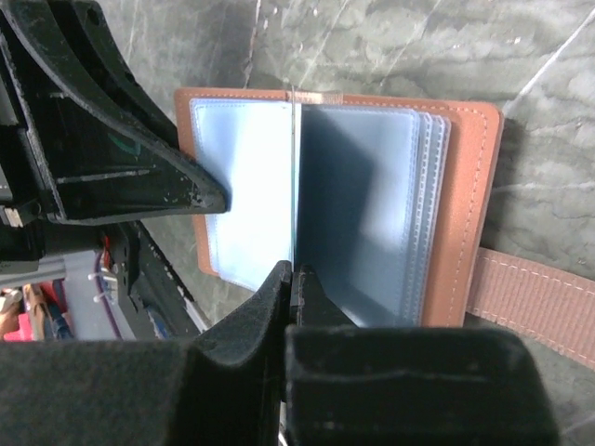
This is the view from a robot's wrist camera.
- camera range to point (27, 390) (cm): 3.2
- spatial distance point (374, 143) to point (27, 390) (cm): 11.2
- depth reading for point (459, 45) (cm): 11.9
- measured depth of point (555, 391) (cm): 11.0
- point (374, 143)/point (86, 326) closer to camera: point (374, 143)
